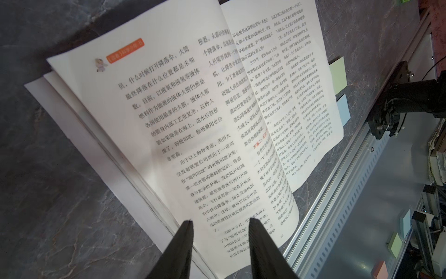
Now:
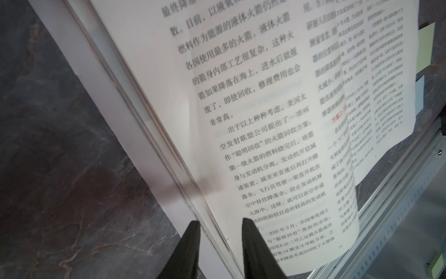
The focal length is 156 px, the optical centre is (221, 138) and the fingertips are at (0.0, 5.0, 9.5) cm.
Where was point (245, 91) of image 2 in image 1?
[188, 137]
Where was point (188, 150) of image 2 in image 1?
[154, 179]
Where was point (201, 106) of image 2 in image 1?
[160, 149]
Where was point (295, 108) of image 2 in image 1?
[224, 143]
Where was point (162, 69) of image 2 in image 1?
[129, 129]
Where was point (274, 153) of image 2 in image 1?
[215, 174]
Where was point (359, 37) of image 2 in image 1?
[281, 78]
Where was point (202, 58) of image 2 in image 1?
[156, 119]
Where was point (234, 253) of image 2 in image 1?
[200, 253]
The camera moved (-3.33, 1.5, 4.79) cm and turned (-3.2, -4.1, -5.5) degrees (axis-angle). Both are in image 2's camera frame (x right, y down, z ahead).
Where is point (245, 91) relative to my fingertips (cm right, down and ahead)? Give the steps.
Same point in image 1: (188, 137)
Lens distortion: small
With the camera's turn undone = (188, 137) rotated by (3.2, 4.1, 5.5) degrees = (200, 126)
Disparity in x = 200 - 245 = -45 px
Pixels from centre = 200 - 221 = -21 px
Depth = (focal length * move right - pixels from centre * move ahead) / disparity = (156 * (-3.33) - (-21) * 4.79) / (-45) = (-519.48 - (-100.59)) / (-45) = -418.89 / (-45) = 9.3 cm
Right of the camera: about 1.4 cm
Down from the camera: about -2.6 cm
Offset = (right, down, depth) - fingertips = (1.4, -2.6, 9.3) - (0.0, 5.0, 9.5) = (1.4, -7.6, -0.2) cm
Between the fingers? no
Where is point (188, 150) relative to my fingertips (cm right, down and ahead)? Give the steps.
Same point in image 1: (154, 179)
Lens distortion: small
With the camera's turn undone = (154, 179) rotated by (3.2, 4.1, 5.5) degrees = (164, 163)
Disparity in x = 164 - 188 = -24 px
Pixels from centre = 164 - 221 = -57 px
Depth = (focal length * move right - pixels from centre * move ahead) / disparity = (156 * (-3.33) - (-57) * 4.79) / (-24) = (-519.48 - (-273.03)) / (-24) = -246.45 / (-24) = 10.3 cm
Right of the camera = (x - centre x) * depth / focal length = (188 - 221) * 10.3 / 156 = -2.2 cm
Down from the camera = (y - centre y) * depth / focal length = (150 - 138) * 10.3 / 156 = 0.8 cm
Offset = (right, down, depth) - fingertips = (-2.2, 0.8, 10.3) - (0.0, 5.0, 9.5) = (-2.2, -4.2, 0.8) cm
Between the fingers? no
